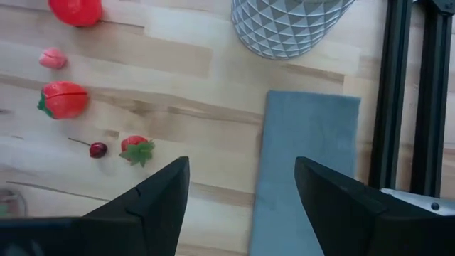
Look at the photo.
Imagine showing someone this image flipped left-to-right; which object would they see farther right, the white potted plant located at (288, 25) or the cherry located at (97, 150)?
The cherry

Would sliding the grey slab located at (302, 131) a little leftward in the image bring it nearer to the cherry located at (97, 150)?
Yes

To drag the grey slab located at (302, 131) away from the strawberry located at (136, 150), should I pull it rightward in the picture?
Yes

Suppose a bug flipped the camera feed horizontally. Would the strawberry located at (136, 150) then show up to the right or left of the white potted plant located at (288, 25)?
Right

